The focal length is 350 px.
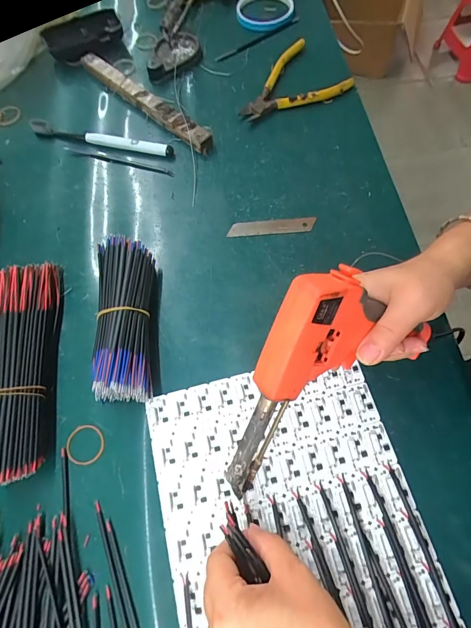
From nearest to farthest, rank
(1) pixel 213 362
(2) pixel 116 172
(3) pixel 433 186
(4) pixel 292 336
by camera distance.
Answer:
(4) pixel 292 336 → (1) pixel 213 362 → (2) pixel 116 172 → (3) pixel 433 186

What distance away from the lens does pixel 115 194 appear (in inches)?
15.78

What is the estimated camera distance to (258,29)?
0.478 m

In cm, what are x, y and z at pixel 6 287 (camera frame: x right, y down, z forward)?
(-21.3, -2.5, 32.7)

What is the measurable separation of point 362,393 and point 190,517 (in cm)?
18.0

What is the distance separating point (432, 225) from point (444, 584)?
1477mm

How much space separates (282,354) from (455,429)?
192 millimetres

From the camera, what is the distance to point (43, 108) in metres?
0.472

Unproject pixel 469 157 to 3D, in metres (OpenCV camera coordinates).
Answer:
(0.965, -0.646, 1.448)

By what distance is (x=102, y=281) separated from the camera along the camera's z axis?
12.92 inches

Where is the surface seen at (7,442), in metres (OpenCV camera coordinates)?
(-0.182, 0.102, 0.281)

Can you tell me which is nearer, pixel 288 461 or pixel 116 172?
pixel 288 461

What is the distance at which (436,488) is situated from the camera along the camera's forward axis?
11.25 inches

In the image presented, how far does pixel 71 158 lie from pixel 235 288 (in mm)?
260

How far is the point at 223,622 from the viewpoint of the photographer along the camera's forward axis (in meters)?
0.193

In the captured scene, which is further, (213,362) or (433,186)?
(433,186)

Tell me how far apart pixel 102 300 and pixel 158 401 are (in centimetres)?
10.5

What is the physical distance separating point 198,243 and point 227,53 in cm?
28.7

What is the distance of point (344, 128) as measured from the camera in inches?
17.21

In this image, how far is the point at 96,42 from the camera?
45.7 centimetres

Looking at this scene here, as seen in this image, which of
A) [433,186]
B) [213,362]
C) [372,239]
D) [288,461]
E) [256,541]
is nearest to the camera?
[256,541]

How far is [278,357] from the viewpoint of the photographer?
0.222 metres

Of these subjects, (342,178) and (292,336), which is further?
(342,178)
